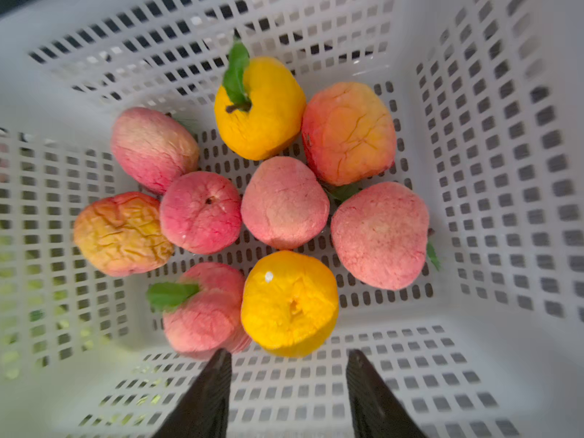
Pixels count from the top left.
Query: Which of pixel <18, 407> or pixel <555, 291> is the shorter distance from the camera? Format: JSON
Result: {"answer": "pixel <555, 291>"}
Query: how far away is pixel <478, 178> from pixel <396, 295>
In centimeters, please. A rough figure will do. Format: JSON
Result: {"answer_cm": 10}
Query: Work out which of pixel <478, 178> and pixel <94, 65> is closer to the camera. Format: JSON
Result: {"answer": "pixel <478, 178>"}
Query: How far into the scene is pixel <396, 295>, counting from the camera (centimeters)? A rough figure will do. Format: JSON
Result: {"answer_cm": 20}
Query: How far is pixel <87, 415> from me, looking through this camera (centimeters)? A rough figure will do. Format: JSON
Result: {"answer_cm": 17}
Query: I need to know if pixel <448, 261> is closer than 30 cm to the camera. Format: JSON
Result: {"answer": true}
Query: Kindly provide the distance between pixel <87, 415> and pixel <18, 407>. In centimeters, please. A rough figure will do. Format: JSON
Result: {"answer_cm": 4}
